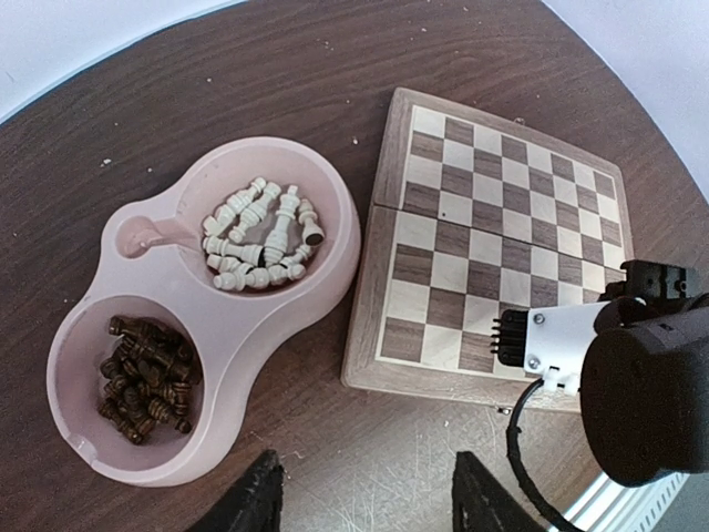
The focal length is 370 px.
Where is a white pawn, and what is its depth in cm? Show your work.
Location: (277, 241)
Endpoints: (269, 267), (295, 187)
Apparent size = √((295 − 269)² + (267 − 187)²) = 84 px
Actual size ≈ 6.7 cm
Distance from the camera = focal length × actual size / apparent size = 370 × 6.7 / 84 = 29.5 cm
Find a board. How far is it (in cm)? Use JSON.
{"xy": [495, 216], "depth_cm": 31.5}
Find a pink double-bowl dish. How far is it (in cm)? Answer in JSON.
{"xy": [153, 274], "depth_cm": 23.0}
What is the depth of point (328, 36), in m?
0.387
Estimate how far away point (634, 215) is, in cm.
38.5
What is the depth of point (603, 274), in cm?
31.9
